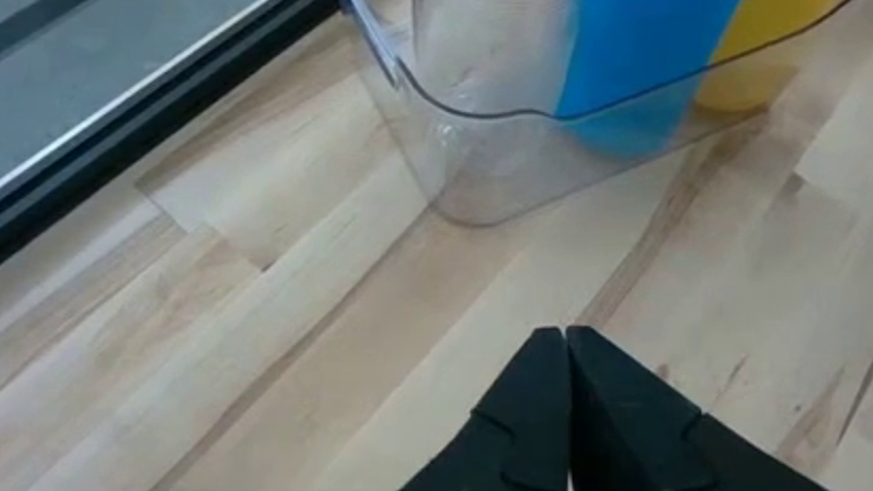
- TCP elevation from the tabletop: 207 mm
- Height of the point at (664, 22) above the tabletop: 103 mm
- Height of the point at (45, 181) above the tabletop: 15 mm
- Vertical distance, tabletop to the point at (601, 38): 82 mm
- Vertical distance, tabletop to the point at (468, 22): 114 mm
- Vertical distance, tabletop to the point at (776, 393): 0 mm
